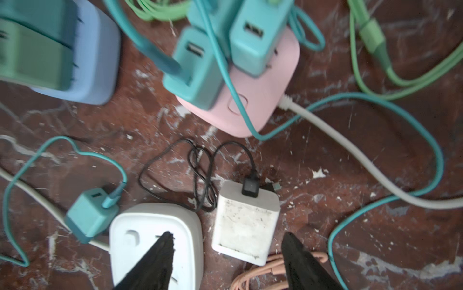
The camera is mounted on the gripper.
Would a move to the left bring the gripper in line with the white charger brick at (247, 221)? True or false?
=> False.
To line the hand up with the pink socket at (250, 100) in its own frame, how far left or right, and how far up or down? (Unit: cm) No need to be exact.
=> 2 centimetres to the right / 6 centimetres up.
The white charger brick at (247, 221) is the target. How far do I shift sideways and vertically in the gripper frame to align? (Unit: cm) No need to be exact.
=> 2 centimetres to the right / 3 centimetres down.
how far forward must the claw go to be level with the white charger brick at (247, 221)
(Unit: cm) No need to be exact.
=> Approx. 4 centimetres.
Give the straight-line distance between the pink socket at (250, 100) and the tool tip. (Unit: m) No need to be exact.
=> Roughly 0.10 metres.
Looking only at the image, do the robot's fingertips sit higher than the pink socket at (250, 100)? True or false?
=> False.
